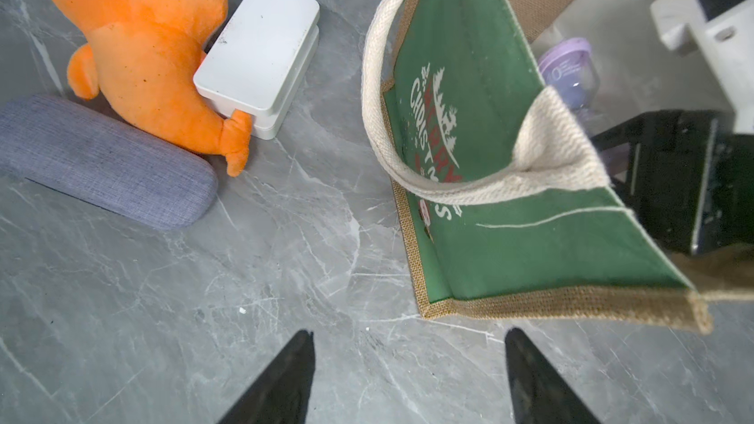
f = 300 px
depth to the canvas bag at pixel column 527, row 242 (m): 0.155
fingertip-to-grey-blue fabric case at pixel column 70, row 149 distance (m): 0.295
lateral correction for the canvas bag at pixel column 527, row 242: right
